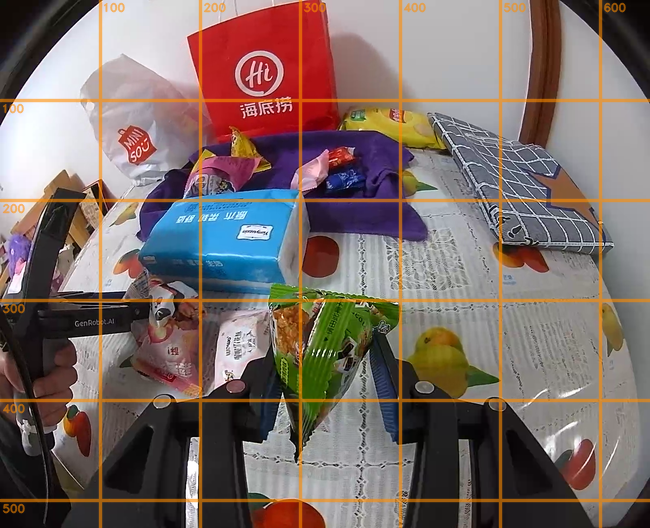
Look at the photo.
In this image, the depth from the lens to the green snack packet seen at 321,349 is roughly 8.0 cm.
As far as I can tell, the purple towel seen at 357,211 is 23.7 cm from the camera.
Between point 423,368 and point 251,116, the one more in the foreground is point 423,368.
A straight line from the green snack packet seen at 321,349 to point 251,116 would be 42.7 cm long.
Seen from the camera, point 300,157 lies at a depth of 36.9 cm.
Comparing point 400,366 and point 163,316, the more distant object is point 163,316.
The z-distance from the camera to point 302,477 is 12.3 cm.
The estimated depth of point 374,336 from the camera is 10.7 cm.
